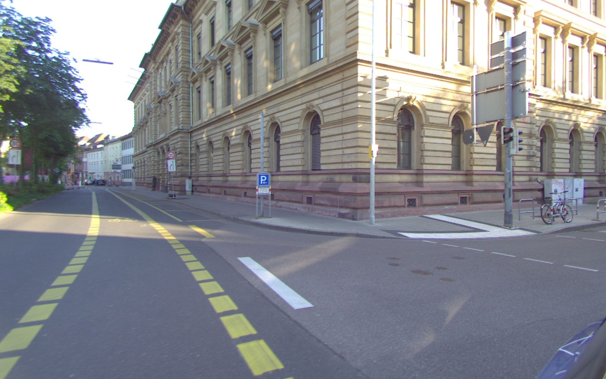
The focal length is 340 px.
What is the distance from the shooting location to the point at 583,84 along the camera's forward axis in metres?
20.6

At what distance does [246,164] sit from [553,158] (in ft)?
58.3

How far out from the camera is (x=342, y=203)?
511 inches

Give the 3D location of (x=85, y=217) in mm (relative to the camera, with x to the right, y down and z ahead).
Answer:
(-8570, 1070, 13282)

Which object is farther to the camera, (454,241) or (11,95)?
(11,95)

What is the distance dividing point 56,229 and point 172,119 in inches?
965

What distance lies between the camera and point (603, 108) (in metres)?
21.4

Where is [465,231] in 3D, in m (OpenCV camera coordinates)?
(4.90, 1.21, 10.48)

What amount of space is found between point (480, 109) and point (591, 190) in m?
13.6

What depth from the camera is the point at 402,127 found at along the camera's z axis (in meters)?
14.0

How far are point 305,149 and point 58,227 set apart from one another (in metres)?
9.70

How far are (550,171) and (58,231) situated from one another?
75.8 feet

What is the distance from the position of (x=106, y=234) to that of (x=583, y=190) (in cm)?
2322

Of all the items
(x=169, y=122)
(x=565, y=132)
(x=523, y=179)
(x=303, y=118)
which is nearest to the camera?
(x=303, y=118)

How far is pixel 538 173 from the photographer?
58.1 ft

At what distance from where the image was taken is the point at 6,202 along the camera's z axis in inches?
624

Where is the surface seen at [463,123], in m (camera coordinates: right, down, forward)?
(7.34, -2.91, 15.74)

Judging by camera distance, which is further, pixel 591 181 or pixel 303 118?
pixel 591 181

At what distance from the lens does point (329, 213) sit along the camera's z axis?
44.4 feet

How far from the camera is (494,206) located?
15.8 metres

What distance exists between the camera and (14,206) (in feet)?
51.7

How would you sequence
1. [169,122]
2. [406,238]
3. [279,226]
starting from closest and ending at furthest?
[406,238], [279,226], [169,122]

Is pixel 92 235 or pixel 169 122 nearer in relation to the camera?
pixel 92 235
